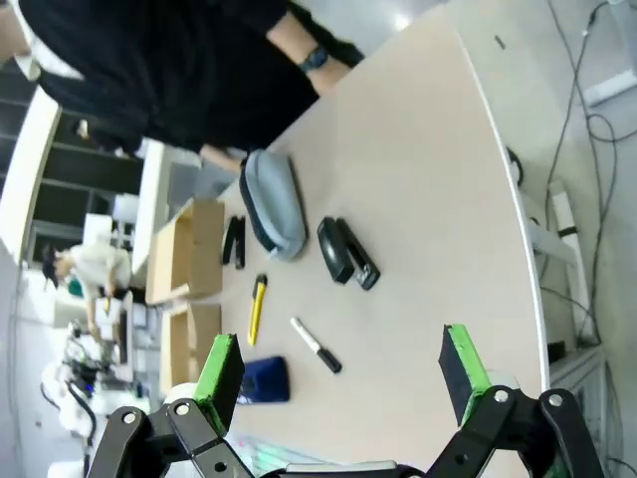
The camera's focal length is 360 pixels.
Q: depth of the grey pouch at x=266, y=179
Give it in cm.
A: 62 centimeters
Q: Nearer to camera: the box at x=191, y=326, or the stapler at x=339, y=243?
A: the stapler
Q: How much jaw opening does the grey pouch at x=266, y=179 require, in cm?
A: 9 centimeters
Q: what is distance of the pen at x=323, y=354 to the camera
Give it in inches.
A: 20 inches
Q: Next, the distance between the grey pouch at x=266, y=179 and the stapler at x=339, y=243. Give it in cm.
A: 23 centimeters
